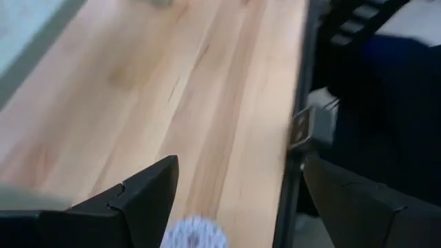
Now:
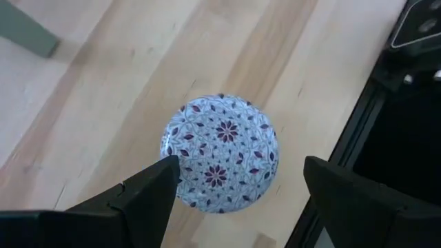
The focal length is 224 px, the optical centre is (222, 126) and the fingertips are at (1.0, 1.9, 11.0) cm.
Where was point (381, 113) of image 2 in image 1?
[299, 191]
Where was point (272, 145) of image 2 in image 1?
[222, 241]
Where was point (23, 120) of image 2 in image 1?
out of view
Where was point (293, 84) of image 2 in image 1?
[233, 187]
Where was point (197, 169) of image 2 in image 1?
out of view
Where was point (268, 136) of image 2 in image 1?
[218, 235]
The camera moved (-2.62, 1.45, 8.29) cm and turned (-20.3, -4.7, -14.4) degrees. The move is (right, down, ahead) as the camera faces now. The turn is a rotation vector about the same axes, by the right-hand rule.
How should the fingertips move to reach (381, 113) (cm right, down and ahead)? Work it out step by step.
In image 1: (299, 191)
Lens distortion: small
With the camera's turn undone = (299, 191) rotated by (20.3, 4.7, 14.4) degrees = (307, 130)
Disparity in x = 307 - 381 = -74 px
Pixels from centre = 307 - 222 = 85 px
Depth = (focal length * move right - pixels from centre * move ahead) / disparity = (224 * (-2.62) - 85 * 8.29) / (-74) = (-586.88 - 704.65) / (-74) = -1291.53 / (-74) = 17.5 cm
Right of the camera ≈ 12.6 cm
Down from the camera ≈ -1.0 cm
Offset = (right, down, depth) - fingertips = (12.6, -1.0, 17.5) - (1.0, 1.9, 11.0) = (11.6, -2.9, 6.5) cm
If I closed now, would that point be between the fingertips? no
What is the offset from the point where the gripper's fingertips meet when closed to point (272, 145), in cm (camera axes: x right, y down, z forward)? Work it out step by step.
In image 1: (222, 241)
Lens distortion: small
With the camera's turn undone = (222, 241) rotated by (20.3, 4.7, 14.4) degrees = (223, 153)
Disparity in x = 223 - 272 = -49 px
Pixels from centre = 223 - 222 = 1 px
Depth = (focal length * move right - pixels from centre * move ahead) / disparity = (224 * (-2.62) - 1 * 8.29) / (-49) = (-586.88 - 8.29) / (-49) = -595.17 / (-49) = 12.1 cm
Right of the camera = (x - centre x) * depth / focal length = (272 - 222) * 12.1 / 224 = 2.7 cm
Down from the camera = (y - centre y) * depth / focal length = (145 - 126) * 12.1 / 224 = 1.0 cm
Offset = (right, down, depth) - fingertips = (2.7, 1.0, 12.1) - (1.0, 1.9, 11.0) = (1.7, -0.9, 1.1) cm
If I closed now, would that point be between the fingertips? maybe
